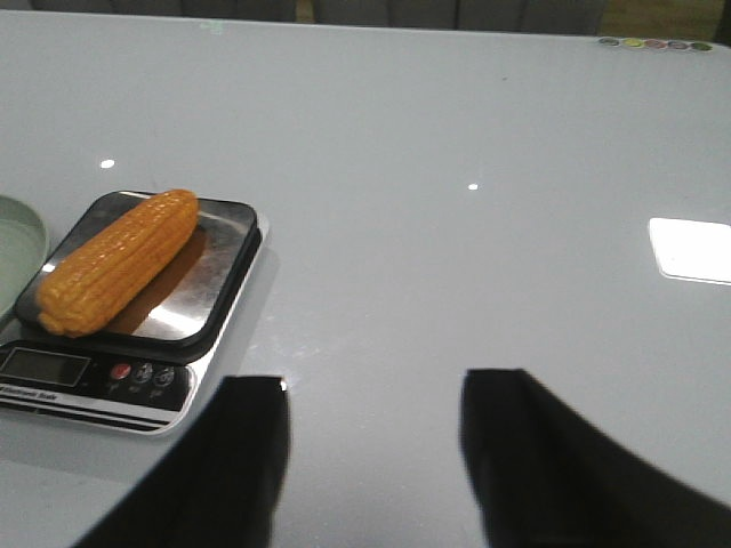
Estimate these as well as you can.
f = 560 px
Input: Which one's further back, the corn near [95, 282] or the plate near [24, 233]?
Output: the plate
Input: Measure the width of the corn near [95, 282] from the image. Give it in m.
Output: 0.045 meters
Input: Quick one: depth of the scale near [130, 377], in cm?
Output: 35.2 centimeters
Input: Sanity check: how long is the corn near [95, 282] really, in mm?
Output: 131 millimeters
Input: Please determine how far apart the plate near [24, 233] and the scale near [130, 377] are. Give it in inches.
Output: 8.1 inches
